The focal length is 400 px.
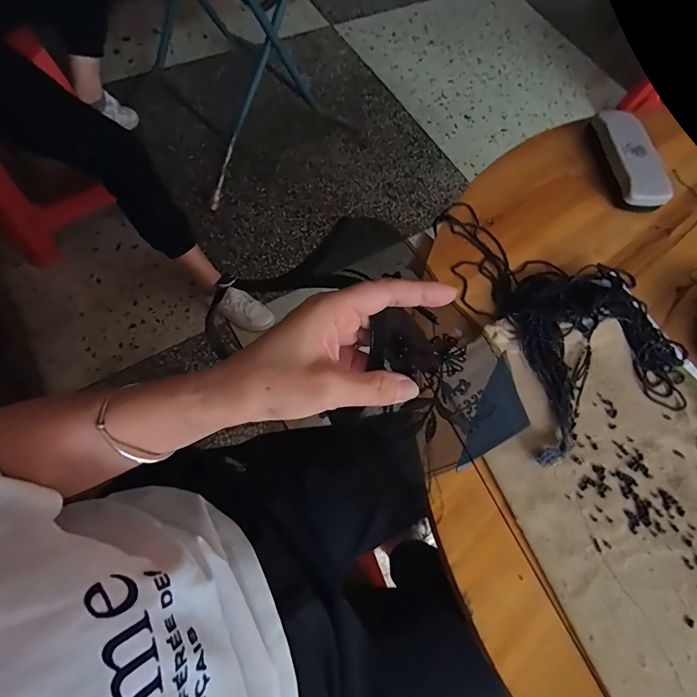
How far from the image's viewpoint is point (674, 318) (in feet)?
1.575

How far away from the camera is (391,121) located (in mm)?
1602

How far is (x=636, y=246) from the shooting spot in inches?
20.33

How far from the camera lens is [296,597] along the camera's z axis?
36.3cm

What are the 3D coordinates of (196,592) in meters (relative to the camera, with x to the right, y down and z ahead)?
(-0.102, 0.163, 0.269)

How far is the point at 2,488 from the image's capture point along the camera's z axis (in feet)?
0.773

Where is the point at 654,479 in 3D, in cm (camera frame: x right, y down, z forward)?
(29.5, 12.7, 38.8)

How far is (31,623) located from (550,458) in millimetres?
382

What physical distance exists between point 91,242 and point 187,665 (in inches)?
51.21

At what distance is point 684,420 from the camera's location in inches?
16.26

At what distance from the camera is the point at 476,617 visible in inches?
13.18

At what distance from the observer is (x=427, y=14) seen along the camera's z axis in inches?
74.71

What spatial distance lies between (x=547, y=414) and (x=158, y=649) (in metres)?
0.369

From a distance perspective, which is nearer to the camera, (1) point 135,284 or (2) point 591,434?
(2) point 591,434

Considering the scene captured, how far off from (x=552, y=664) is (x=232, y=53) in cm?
206.5

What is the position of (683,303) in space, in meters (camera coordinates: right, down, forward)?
(0.407, -0.055, 0.488)

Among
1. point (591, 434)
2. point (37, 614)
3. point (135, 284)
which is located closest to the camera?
point (37, 614)

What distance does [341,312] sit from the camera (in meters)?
0.226

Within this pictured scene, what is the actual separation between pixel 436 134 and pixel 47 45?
126.6 centimetres

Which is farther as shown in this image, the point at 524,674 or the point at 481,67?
the point at 481,67

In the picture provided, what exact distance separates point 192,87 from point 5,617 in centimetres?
197.5

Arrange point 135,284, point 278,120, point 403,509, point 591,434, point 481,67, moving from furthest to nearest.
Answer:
point 481,67
point 278,120
point 135,284
point 403,509
point 591,434

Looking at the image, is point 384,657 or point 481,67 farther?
point 481,67
